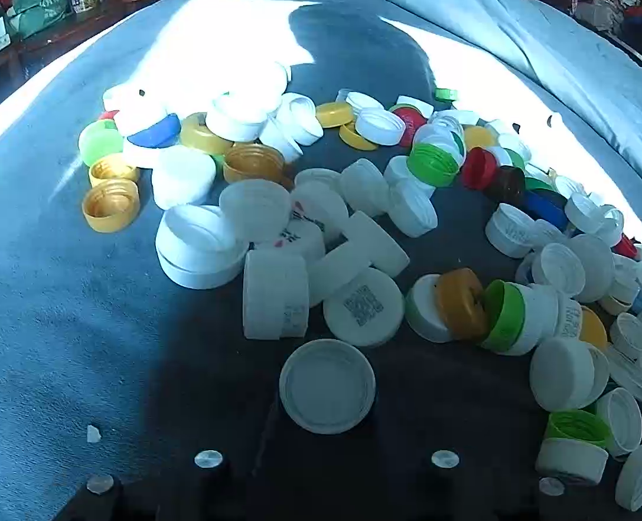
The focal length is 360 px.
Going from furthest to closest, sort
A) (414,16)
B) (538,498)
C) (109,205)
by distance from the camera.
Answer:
(414,16) → (109,205) → (538,498)

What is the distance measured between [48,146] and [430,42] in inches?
21.60

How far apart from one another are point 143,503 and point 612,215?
0.323 m

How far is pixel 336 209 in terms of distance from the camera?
154mm

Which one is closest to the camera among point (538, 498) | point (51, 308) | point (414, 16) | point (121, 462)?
point (538, 498)

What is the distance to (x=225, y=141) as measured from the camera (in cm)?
17.2

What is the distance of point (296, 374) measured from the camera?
11.3 cm

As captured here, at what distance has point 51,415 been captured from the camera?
97 millimetres

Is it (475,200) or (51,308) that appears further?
(475,200)

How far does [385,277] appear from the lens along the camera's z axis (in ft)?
0.452

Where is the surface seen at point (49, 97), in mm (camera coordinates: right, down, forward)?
(-248, -161, 242)

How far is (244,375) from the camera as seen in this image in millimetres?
122

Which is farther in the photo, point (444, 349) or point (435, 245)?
point (435, 245)

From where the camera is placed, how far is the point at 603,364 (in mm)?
122

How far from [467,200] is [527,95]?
38.5 centimetres

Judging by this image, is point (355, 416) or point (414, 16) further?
point (414, 16)

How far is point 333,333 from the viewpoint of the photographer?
5.00 inches

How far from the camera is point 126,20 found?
15.74 inches

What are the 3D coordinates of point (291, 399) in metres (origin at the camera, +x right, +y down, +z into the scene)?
(-0.010, 0.044, 0.110)

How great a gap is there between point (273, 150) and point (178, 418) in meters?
0.133

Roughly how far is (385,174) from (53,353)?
0.192 metres

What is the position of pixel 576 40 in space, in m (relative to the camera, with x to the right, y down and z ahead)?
(0.762, -0.701, 0.744)

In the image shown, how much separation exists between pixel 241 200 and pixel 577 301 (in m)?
0.187
